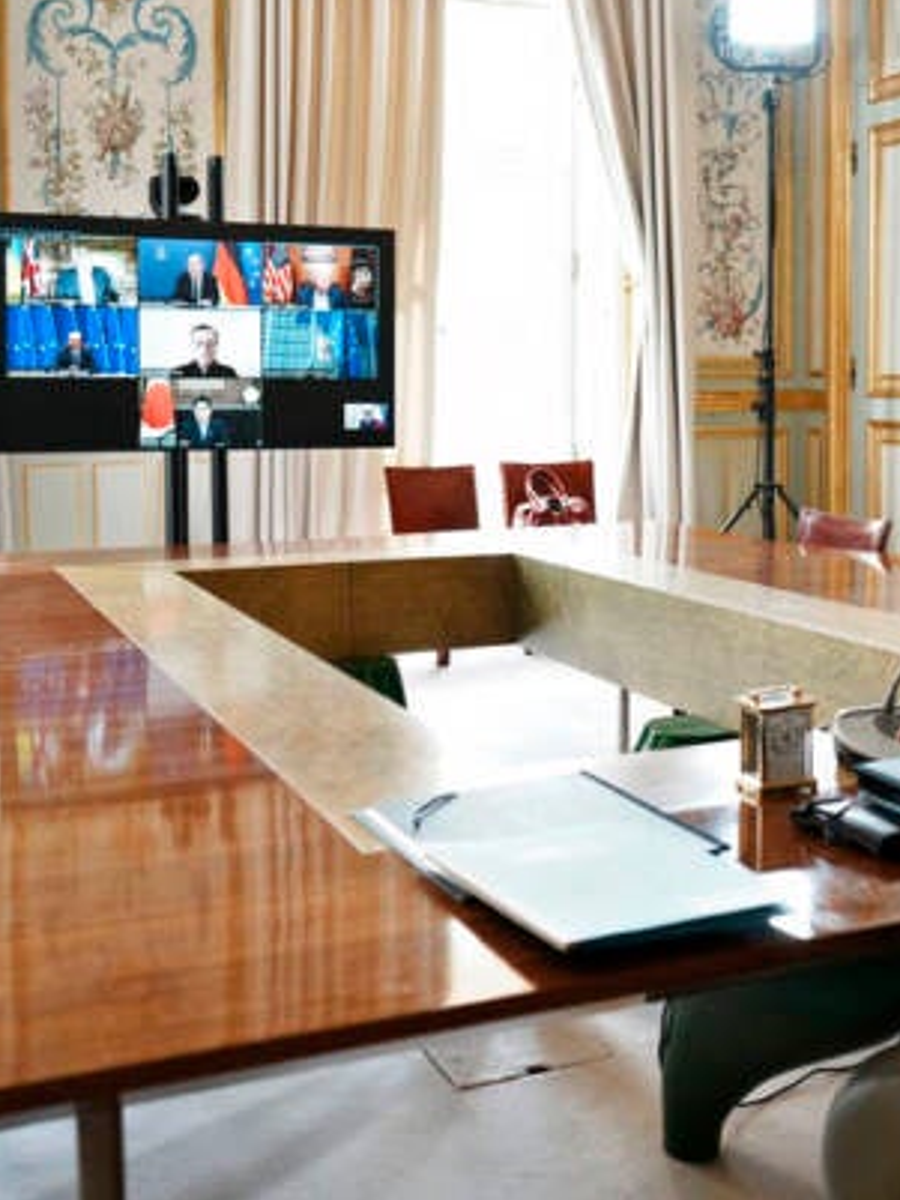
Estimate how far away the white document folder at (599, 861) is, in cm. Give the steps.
Edge pixels: (359, 815), (786, 909)
Actual span ≈ 34.1 cm
Apparent span = √((786 - 359)² + (909 - 815)²) = 437 px
Focal length ≈ 1590 px
Distance = focal length · actual span / apparent span = 1590 · 34.1 / 437 = 124.1 cm
